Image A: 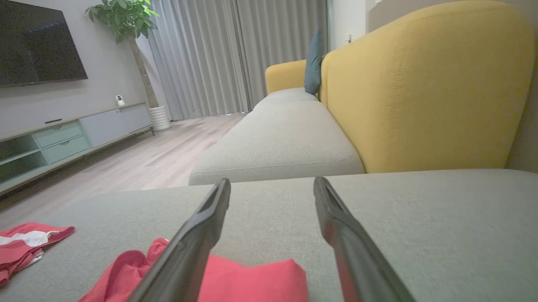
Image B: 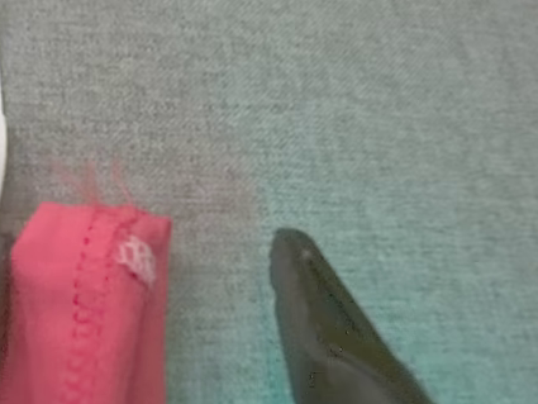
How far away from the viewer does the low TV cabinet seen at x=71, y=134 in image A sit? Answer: 1.91 m.
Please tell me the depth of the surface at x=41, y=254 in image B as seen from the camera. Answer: Depth: 0.09 m.
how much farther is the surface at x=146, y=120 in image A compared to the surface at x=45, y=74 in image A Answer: About 0.97 m further away.
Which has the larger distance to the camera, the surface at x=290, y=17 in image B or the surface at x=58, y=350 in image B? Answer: The surface at x=290, y=17 in image B is deeper.
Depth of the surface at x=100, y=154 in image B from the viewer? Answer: About 0.11 m from the camera.
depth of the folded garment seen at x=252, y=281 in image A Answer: Looks like 0.18 m.
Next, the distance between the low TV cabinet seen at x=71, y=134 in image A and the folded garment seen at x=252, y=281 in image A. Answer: Best guess: 2.58 m.
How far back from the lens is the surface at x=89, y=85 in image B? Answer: Roughly 0.11 m from the viewpoint.
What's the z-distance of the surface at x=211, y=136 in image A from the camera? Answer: It's 2.44 m away.
